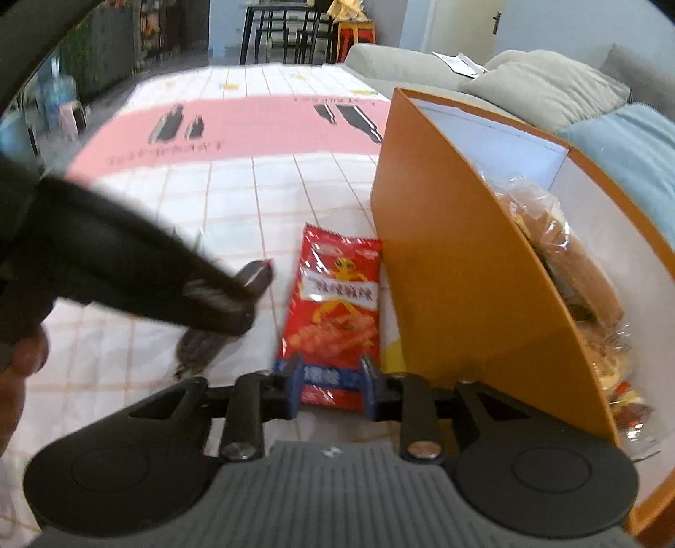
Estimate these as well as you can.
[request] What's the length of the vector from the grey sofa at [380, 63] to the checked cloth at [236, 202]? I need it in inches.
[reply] 35.0
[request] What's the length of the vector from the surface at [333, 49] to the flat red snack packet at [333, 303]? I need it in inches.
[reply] 126.6
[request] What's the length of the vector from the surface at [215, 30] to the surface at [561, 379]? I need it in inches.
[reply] 201.7
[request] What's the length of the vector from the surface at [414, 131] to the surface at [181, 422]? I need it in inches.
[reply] 7.4
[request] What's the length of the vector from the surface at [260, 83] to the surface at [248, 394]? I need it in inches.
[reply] 28.3
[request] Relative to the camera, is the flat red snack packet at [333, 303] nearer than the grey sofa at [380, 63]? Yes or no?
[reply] Yes.
